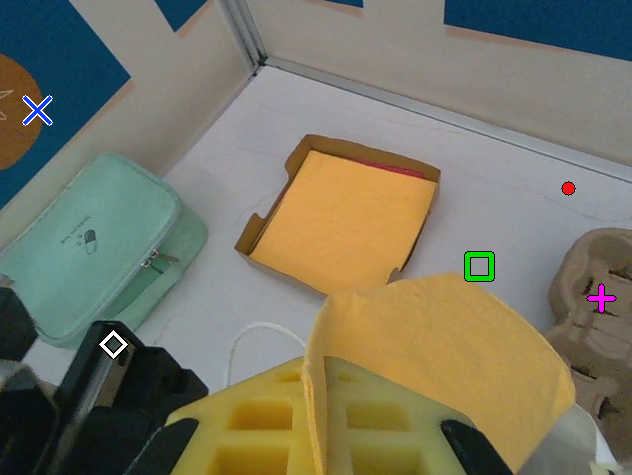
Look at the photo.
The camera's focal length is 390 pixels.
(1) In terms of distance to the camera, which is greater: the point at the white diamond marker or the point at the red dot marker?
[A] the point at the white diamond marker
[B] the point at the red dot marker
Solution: B
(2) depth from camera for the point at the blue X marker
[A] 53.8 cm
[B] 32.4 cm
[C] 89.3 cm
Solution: A
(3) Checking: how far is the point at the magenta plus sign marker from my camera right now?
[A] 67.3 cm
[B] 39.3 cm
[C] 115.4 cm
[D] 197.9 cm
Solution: B
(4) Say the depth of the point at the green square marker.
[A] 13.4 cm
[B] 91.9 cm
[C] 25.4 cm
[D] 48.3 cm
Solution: D
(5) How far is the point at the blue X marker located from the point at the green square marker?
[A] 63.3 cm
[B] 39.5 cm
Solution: A
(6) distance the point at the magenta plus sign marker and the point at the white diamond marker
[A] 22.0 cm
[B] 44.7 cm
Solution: B
